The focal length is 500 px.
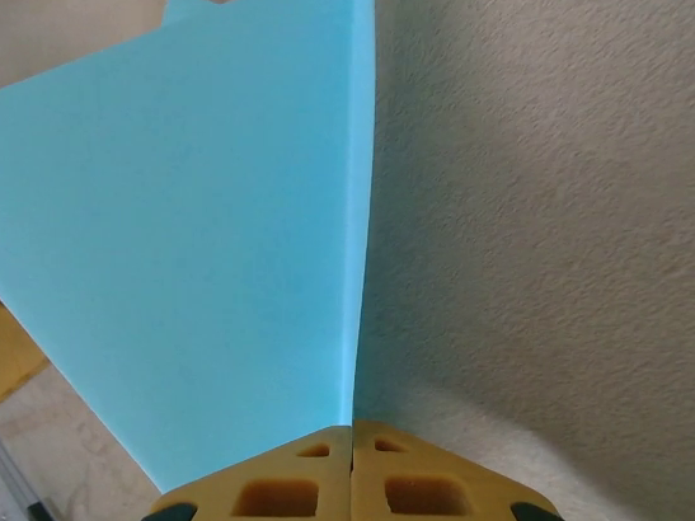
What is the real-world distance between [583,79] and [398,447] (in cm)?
6.5

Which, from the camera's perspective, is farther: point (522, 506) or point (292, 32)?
point (292, 32)

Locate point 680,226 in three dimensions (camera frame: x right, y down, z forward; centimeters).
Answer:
(4.8, -0.5, 7.1)

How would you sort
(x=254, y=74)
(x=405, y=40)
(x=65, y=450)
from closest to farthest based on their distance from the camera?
(x=405, y=40) → (x=254, y=74) → (x=65, y=450)

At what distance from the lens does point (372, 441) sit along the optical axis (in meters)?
0.082

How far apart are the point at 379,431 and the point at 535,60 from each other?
0.219 ft

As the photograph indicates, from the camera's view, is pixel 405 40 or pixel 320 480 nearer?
pixel 320 480

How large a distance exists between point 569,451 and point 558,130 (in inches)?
2.23

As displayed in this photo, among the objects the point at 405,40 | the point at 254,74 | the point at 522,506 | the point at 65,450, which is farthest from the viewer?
the point at 65,450

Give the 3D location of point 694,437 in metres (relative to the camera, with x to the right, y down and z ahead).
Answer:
(0.053, 0.027, 0.075)

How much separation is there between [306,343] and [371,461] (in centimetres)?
5.4

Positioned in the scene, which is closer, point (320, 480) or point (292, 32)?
point (320, 480)

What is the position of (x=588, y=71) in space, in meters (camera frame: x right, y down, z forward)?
(0.037, -0.029, 0.075)

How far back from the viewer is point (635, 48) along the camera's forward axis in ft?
0.232

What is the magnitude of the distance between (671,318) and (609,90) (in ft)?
0.116

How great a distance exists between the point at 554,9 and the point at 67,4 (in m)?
0.199

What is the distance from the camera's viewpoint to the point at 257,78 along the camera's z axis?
0.381ft

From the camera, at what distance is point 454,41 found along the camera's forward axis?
3.52 inches

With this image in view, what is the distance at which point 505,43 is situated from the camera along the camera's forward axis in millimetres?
83

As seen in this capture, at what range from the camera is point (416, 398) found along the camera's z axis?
0.113m

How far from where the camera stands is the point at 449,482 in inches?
2.78

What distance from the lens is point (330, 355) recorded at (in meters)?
0.125

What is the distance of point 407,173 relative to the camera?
10.2 cm
